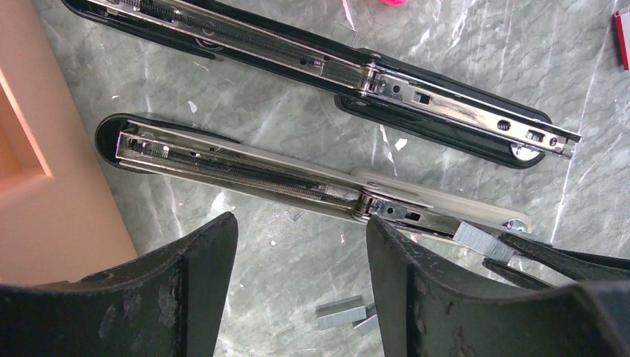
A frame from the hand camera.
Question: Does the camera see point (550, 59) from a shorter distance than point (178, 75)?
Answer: No.

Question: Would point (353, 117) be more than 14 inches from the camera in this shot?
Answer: No.

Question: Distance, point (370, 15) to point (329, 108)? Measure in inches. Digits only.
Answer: 2.2

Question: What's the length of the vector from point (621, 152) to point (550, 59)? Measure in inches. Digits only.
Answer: 4.1

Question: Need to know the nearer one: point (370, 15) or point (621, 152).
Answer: point (370, 15)

